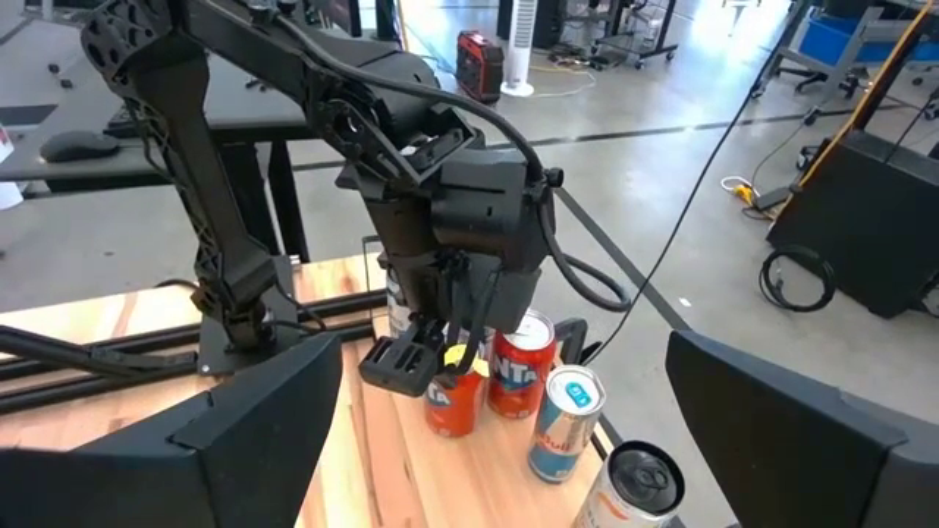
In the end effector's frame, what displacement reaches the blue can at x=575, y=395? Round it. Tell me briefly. 3in to the right, 8in down and 10in forward, relative to the hand.
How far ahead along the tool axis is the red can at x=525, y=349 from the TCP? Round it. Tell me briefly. Approximately 12in.
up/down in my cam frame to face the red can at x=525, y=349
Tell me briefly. It has to go down to point at the red can at x=525, y=349.
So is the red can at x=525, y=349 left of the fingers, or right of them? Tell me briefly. Right, judging by the image.
